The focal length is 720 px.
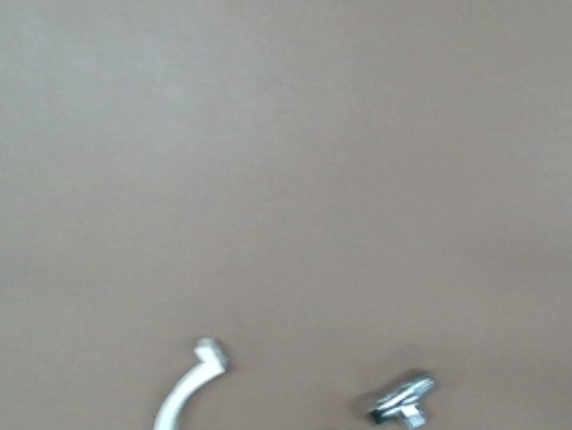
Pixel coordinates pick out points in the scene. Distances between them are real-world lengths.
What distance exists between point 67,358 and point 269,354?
0.172m

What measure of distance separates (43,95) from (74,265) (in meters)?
0.139

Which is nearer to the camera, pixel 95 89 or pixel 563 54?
pixel 563 54

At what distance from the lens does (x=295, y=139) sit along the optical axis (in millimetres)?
589

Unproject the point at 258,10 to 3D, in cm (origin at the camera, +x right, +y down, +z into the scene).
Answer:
(-2.0, -16.0, 58.7)

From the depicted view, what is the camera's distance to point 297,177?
0.591m

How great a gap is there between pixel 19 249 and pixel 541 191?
433mm

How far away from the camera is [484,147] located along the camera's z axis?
57.0 cm

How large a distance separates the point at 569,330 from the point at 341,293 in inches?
7.59

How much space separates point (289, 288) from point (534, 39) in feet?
0.917

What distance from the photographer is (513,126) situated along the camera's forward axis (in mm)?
566

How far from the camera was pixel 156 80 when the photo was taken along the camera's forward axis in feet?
1.970

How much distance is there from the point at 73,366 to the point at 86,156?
17.6cm

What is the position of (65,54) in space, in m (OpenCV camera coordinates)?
(-0.173, -0.126, 0.608)

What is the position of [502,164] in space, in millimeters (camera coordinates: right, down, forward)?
(175, -41, 569)

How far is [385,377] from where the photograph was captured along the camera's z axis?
23.28 inches

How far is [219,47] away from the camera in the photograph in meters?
0.593

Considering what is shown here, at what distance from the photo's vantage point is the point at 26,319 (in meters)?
0.627

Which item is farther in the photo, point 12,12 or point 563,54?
point 12,12

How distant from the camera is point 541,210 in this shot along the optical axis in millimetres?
567
